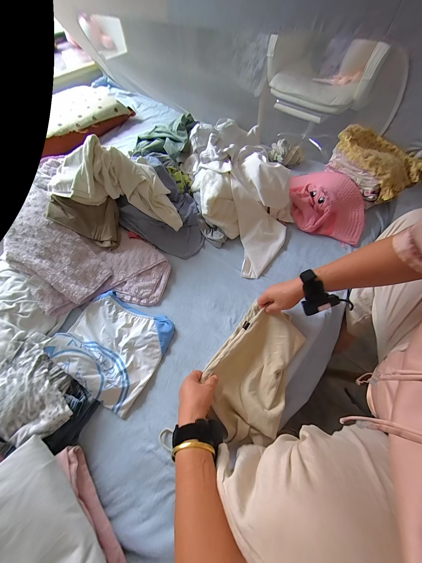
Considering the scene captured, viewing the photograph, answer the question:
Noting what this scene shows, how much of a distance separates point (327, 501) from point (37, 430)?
484 mm

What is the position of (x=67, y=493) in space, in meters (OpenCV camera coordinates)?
(-0.230, 0.339, 0.317)

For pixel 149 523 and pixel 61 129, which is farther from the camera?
pixel 61 129

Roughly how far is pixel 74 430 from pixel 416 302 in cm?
72.9

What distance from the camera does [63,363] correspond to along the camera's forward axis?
0.44 metres

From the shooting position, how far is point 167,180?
63.2 centimetres

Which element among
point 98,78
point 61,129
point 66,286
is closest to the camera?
point 66,286

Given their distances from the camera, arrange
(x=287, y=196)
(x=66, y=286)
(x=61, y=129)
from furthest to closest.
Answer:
1. (x=61, y=129)
2. (x=287, y=196)
3. (x=66, y=286)

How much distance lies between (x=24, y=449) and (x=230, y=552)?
1.185ft

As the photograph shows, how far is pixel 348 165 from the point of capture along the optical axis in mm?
619

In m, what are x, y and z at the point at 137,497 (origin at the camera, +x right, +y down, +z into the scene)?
(-0.137, 0.403, 0.370)

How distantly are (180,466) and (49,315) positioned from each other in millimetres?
476

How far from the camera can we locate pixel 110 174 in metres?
0.55

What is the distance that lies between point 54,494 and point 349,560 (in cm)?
40.8

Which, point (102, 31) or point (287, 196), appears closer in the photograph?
point (287, 196)

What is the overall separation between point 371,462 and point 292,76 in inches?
59.64

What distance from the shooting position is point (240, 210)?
0.62 meters

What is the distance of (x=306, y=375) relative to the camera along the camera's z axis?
0.53 meters

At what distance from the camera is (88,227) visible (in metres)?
0.60

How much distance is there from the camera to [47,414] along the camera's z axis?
1.265ft

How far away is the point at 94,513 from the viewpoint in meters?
0.34

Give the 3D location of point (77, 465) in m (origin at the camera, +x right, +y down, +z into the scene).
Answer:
(-0.247, 0.339, 0.364)

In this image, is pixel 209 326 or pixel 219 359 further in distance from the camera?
pixel 209 326
